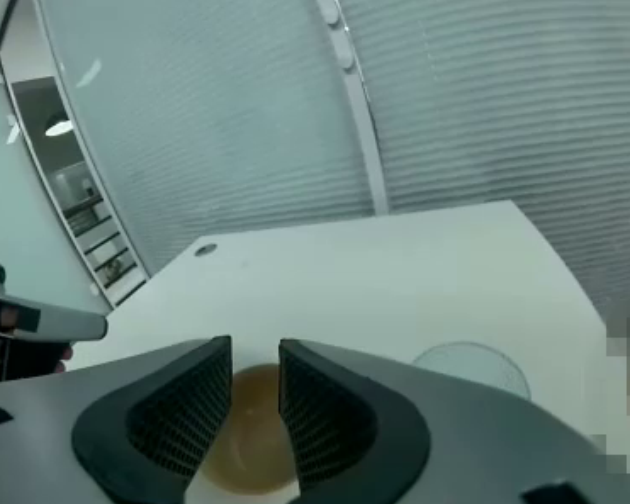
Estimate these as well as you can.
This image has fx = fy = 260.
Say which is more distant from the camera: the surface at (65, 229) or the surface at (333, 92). surface at (65, 229)
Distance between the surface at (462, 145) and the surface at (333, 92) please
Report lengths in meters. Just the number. 0.301
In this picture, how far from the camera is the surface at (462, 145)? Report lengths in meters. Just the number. 0.501
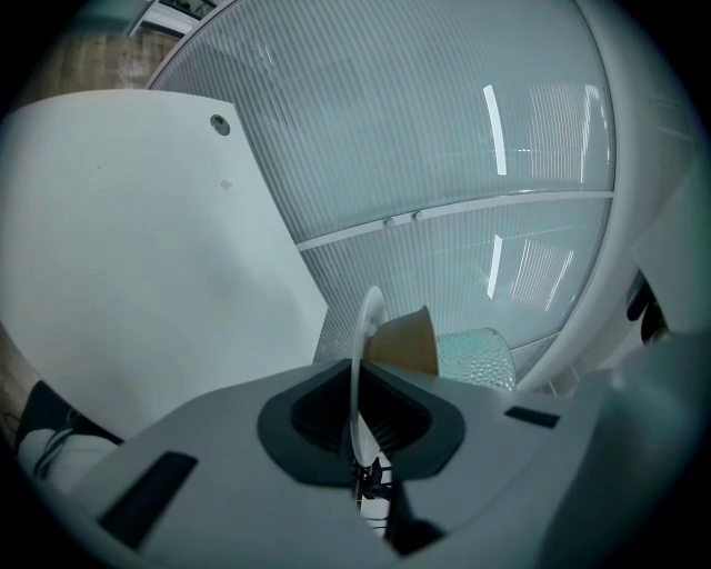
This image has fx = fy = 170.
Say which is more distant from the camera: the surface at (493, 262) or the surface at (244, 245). surface at (493, 262)
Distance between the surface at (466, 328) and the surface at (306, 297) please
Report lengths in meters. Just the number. 0.875
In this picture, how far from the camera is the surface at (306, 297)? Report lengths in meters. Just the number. 0.550
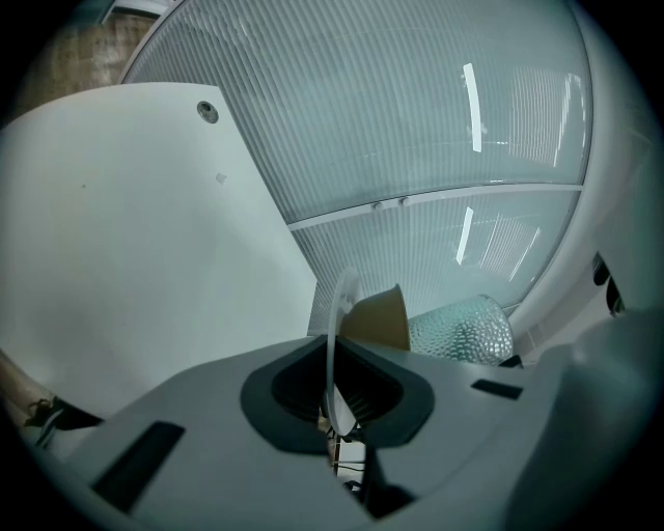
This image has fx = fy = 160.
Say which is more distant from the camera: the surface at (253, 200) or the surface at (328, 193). surface at (328, 193)
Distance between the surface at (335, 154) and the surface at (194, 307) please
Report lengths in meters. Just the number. 0.524
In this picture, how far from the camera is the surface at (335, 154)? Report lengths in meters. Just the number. 0.426
